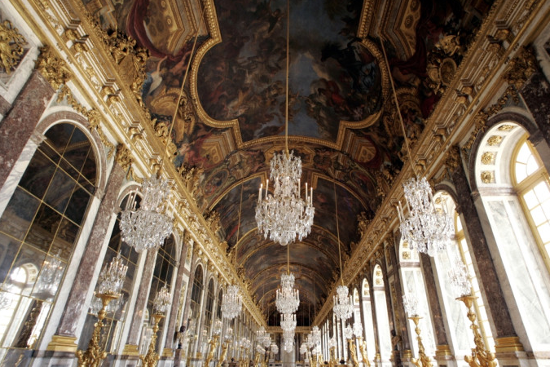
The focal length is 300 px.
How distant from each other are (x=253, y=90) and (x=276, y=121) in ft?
6.62

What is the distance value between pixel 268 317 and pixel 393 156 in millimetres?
41105

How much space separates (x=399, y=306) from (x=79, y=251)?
9.97 metres

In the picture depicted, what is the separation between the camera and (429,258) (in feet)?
27.7

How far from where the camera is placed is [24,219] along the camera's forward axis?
4.64 metres

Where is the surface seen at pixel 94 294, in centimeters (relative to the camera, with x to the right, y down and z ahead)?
(-361, 221, 611)

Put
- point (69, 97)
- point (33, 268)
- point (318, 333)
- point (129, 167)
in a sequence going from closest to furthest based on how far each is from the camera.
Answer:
point (33, 268) → point (69, 97) → point (129, 167) → point (318, 333)

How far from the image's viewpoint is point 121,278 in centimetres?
577

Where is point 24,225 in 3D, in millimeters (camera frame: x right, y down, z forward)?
(-3778, 631, 4627)

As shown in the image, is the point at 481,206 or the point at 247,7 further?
the point at 247,7

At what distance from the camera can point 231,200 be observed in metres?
16.0

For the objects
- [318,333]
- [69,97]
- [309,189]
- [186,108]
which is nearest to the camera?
[69,97]

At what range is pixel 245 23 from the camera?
8422 millimetres

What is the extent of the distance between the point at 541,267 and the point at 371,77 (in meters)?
6.36

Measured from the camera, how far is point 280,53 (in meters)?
9.44

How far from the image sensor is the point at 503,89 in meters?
5.41

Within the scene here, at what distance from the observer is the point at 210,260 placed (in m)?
15.7

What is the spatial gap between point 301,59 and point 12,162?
790cm

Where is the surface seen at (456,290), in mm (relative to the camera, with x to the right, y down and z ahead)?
(3355, 1974, 5444)

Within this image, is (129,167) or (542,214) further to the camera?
(129,167)

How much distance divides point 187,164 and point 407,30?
8.27m

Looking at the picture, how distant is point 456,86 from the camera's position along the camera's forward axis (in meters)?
6.51

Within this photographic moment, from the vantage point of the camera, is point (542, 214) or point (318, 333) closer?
point (542, 214)
